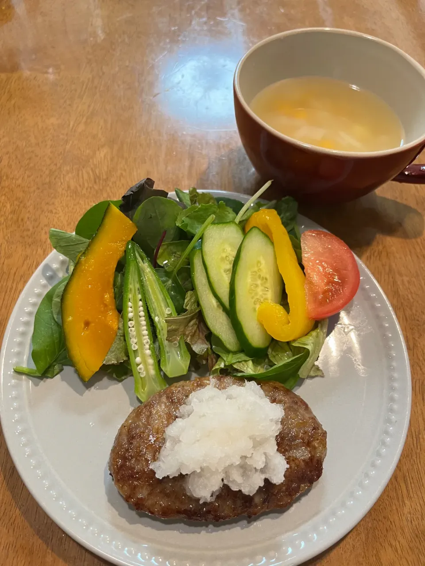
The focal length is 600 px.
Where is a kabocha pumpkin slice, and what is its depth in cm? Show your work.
Pixel: (95, 295)
Edges: (81, 378), (112, 205)
Apparent size = √((112 - 81)² + (378 - 205)²) = 176 px
True size ≈ 10.8 cm
Distance = focal length × true size / apparent size = 600 × 10.8 / 176 = 36.8 cm
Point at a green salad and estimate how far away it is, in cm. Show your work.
Pixel: (171, 293)
Edges: (42, 300), (325, 321)
Apparent size = √((325 - 42)² + (321 - 300)²) = 284 px
True size ≈ 17.6 cm
Distance = focal length × true size / apparent size = 600 × 17.6 / 284 = 37.2 cm
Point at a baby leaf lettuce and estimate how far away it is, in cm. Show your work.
Pixel: (67, 243)
Edges: (48, 234), (83, 250)
Apparent size = √((83 - 48)² + (250 - 234)²) = 38 px
True size ≈ 2.4 cm
Distance = focal length × true size / apparent size = 600 × 2.4 / 38 = 37.9 cm
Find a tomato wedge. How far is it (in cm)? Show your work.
Pixel: (328, 273)
Edges: (321, 230), (333, 313)
Apparent size = √((333 - 321)² + (313 - 230)²) = 84 px
True size ≈ 5.3 cm
Distance = focal length × true size / apparent size = 600 × 5.3 / 84 = 37.9 cm
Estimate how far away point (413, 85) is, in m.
0.41
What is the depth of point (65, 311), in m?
0.36
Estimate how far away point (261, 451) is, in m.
0.31
